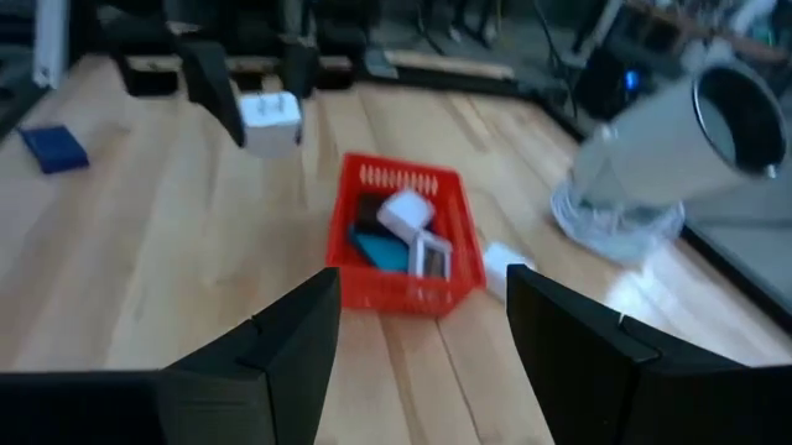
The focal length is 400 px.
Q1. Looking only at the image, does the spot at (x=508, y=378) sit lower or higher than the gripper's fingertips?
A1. In the image, the spot at (x=508, y=378) appears lower than the gripper's fingertips.

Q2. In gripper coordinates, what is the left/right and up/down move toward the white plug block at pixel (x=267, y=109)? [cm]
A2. To center the white plug block at pixel (x=267, y=109) on the tool axis, the gripper moves 9.5 centimetres to the left and 3.0 centimetres up.

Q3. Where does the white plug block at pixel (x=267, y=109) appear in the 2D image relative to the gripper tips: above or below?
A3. The white plug block at pixel (x=267, y=109) appears above the gripper tips in the 2D image.

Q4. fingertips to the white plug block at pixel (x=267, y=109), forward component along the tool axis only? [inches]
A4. The white plug block at pixel (x=267, y=109) is 7.1 inches ahead.

